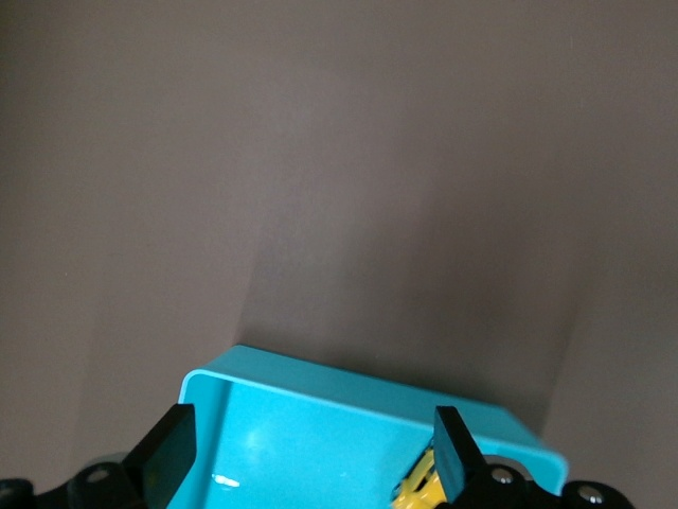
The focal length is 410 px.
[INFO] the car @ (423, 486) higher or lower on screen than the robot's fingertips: lower
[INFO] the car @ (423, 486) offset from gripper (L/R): 8.9 centimetres right
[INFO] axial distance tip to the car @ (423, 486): 22.0 centimetres
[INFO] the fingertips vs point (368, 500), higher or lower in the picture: higher
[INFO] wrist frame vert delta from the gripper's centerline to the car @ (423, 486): 18.0 centimetres down
